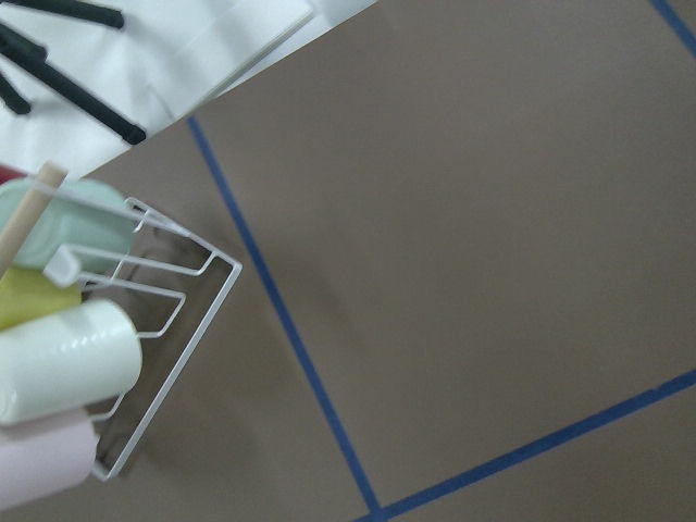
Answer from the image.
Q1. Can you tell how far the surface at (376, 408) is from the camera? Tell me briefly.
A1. The surface at (376, 408) lies at roughly 41.0 cm from the camera.

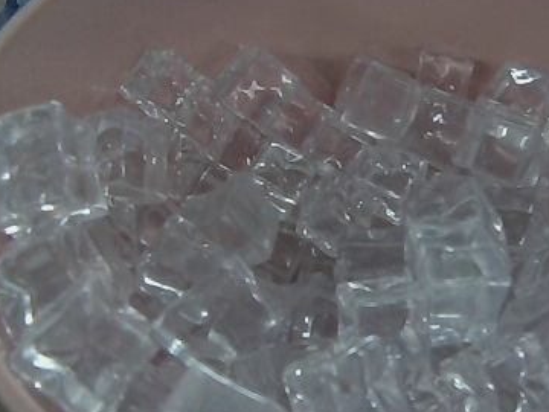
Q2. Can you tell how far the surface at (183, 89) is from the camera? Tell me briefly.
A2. The surface at (183, 89) lies at roughly 22.3 cm from the camera.

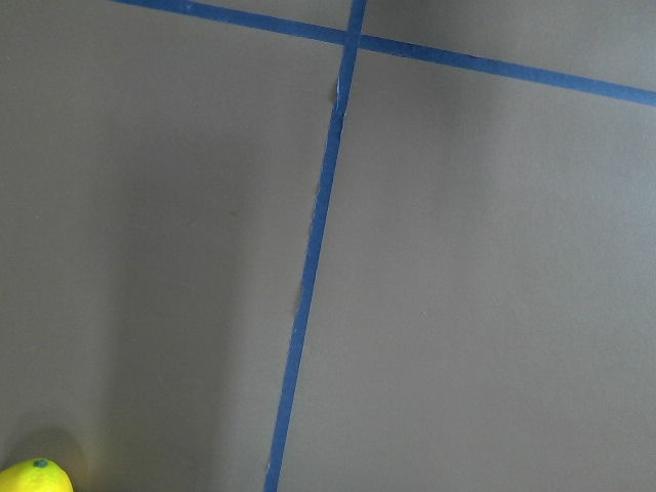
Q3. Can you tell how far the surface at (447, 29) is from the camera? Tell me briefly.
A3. The surface at (447, 29) lies at roughly 34.1 cm from the camera.

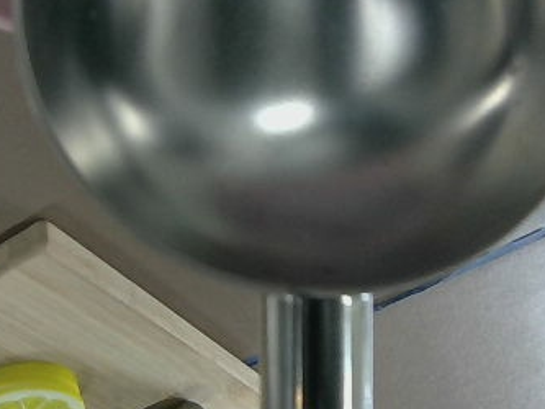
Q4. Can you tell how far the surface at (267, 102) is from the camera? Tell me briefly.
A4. The surface at (267, 102) lies at roughly 9.6 cm from the camera.

